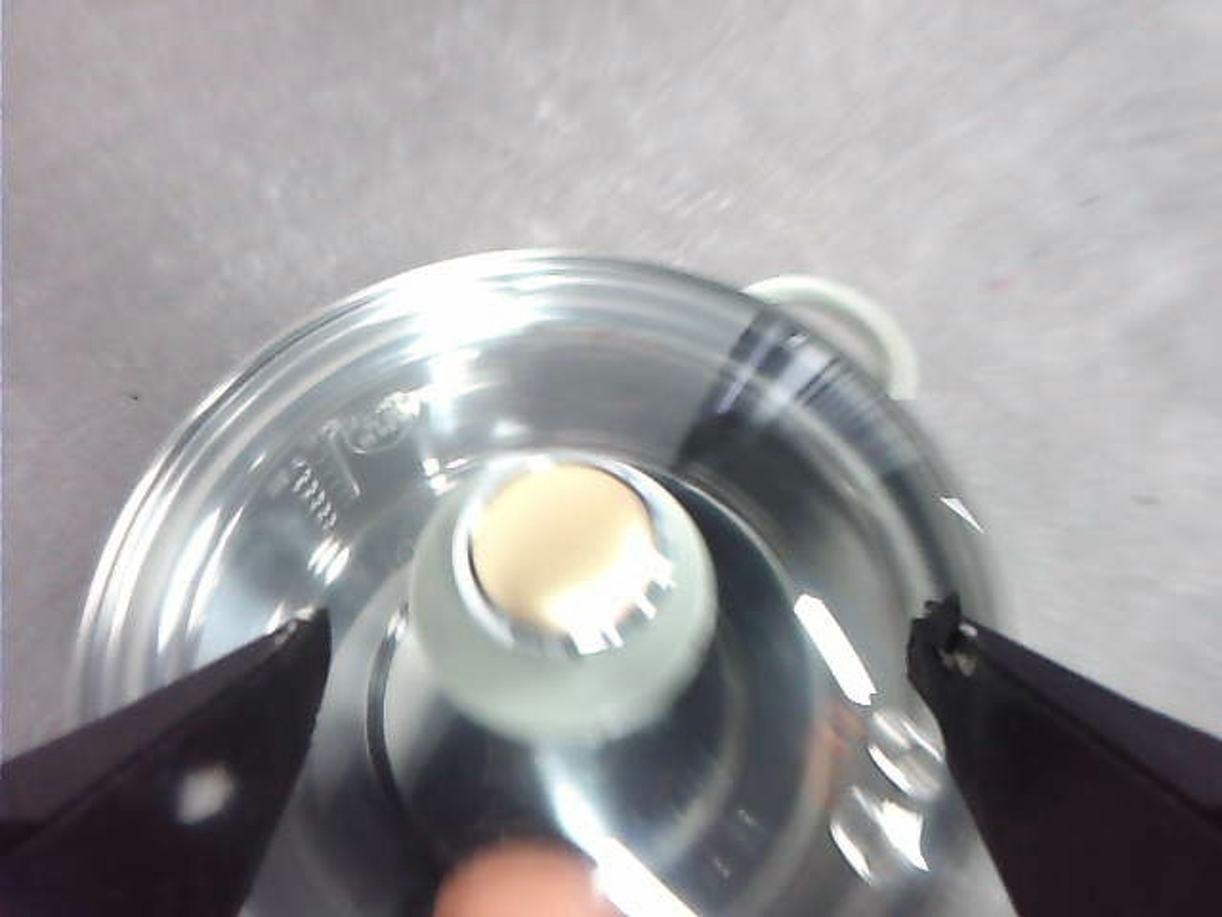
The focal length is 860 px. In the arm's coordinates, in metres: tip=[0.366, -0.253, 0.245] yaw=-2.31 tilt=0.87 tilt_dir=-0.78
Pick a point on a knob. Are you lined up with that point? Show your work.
Knob: pixel (562, 602)
Going straight down, the gripper lands at: (613, 738)
Offset right in the picture ≈ -0.011 m
Offset up in the picture ≈ 0.022 m
Picture right, in the arm's axes = (cos(yaw), sin(yaw)) = (cos(-2.31), sin(-2.31)) = (-0.674, -0.739)
Picture up, in the arm's axes = (-sin(yaw), cos(yaw)) = (0.739, -0.674)
Move = offset right × picture right + offset up × picture up = -0.011 × (-0.674, -0.739) + 0.022 × (0.739, -0.674) = (0.024, -0.007) m
New position = tip + move = (0.366, -0.253) + (0.024, -0.007) = (0.390, -0.260) m
Length of the move = √(0.024² + (-0.007)²) = 0.025 m
Lined up (within 0.02 m)? 0.025 ≥ 0.02, so no
